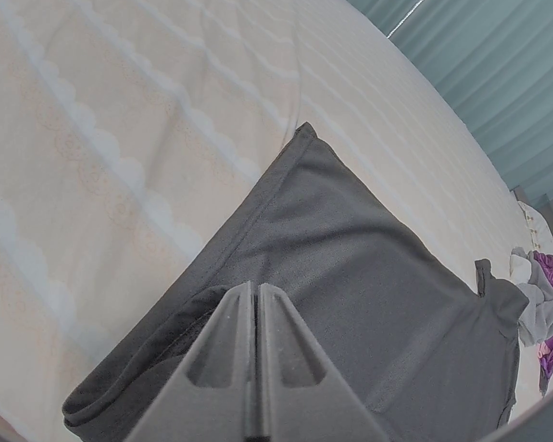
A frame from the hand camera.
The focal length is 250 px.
**Question:** Estimate how far from the lens point x=144, y=26 is.
**Answer:** 184 mm

**Question:** Estimate the distance from the camera to point x=188, y=130.
**Answer:** 175 mm

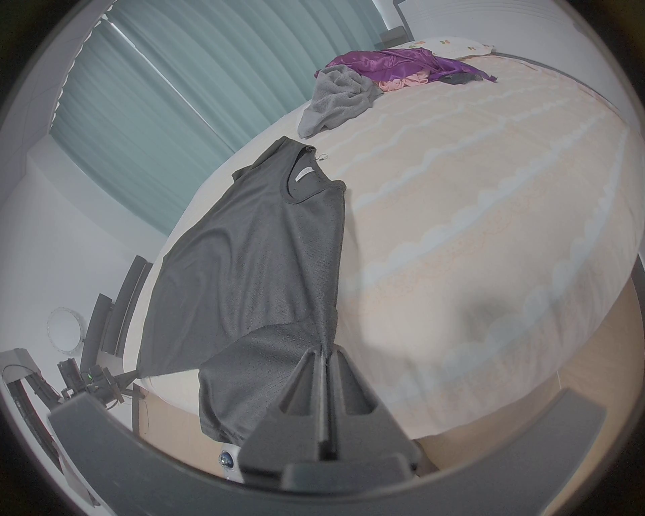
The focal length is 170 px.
**Question:** Estimate how far from the lens point x=388, y=339 is.
**Answer:** 95 mm

**Question:** Estimate the distance from the camera to point x=415, y=195.
**Answer:** 139 mm

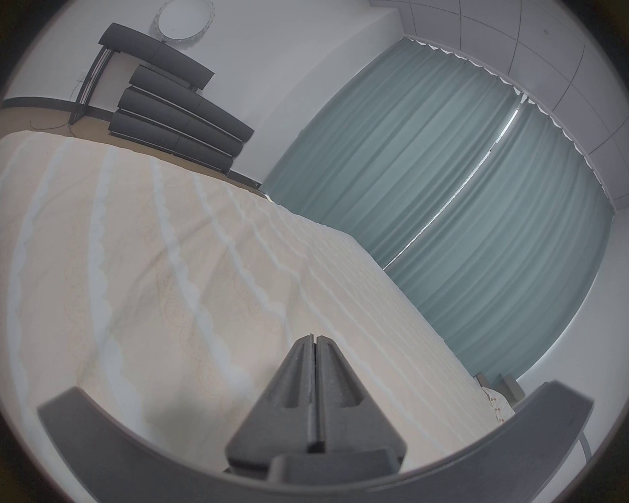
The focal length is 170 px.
**Question:** Estimate how far from the lens point x=259, y=379 is.
**Answer:** 113 mm

**Question:** Estimate the distance from the camera to point x=326, y=127.
**Answer:** 1606 mm

